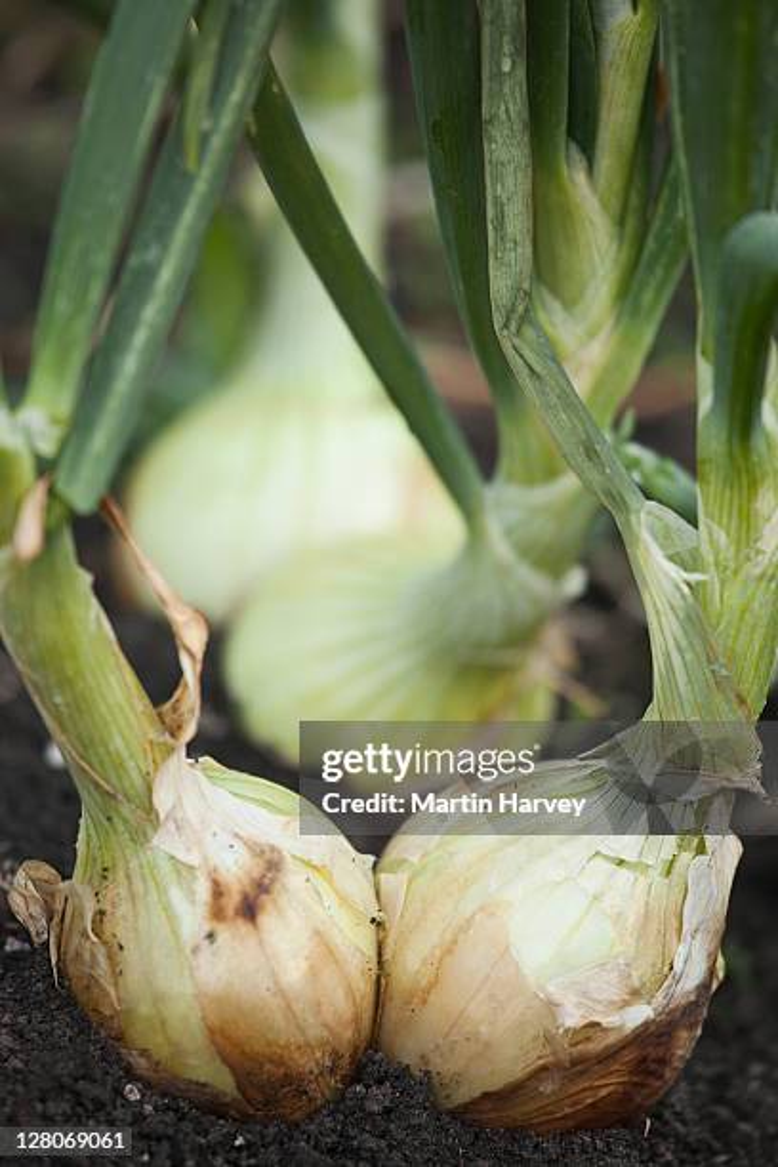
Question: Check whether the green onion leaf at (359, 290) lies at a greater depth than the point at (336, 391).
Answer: no

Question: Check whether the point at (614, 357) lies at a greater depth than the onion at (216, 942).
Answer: yes

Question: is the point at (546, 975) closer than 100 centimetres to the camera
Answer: yes

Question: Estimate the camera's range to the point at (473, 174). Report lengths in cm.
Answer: roughly 62.0 centimetres

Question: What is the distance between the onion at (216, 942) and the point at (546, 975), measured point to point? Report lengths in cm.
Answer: roughly 8.2 centimetres

